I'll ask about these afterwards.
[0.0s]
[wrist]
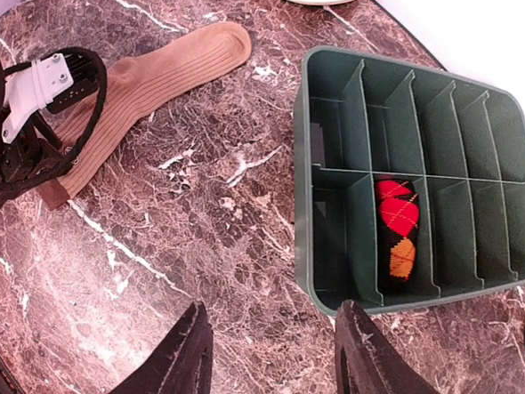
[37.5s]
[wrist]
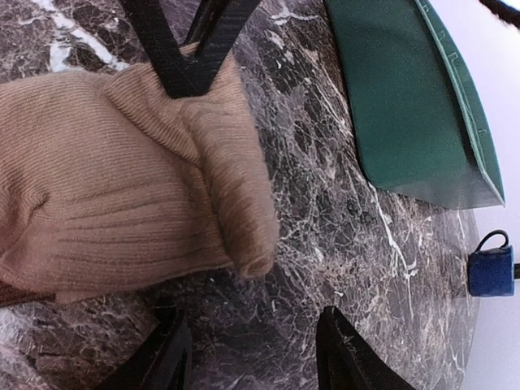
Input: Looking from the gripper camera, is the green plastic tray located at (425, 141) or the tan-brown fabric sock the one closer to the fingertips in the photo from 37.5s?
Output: the tan-brown fabric sock
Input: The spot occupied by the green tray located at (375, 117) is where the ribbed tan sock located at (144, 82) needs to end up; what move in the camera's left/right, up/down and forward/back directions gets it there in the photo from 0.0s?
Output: 0.270 m to the right, 0.039 m down, 0.024 m forward
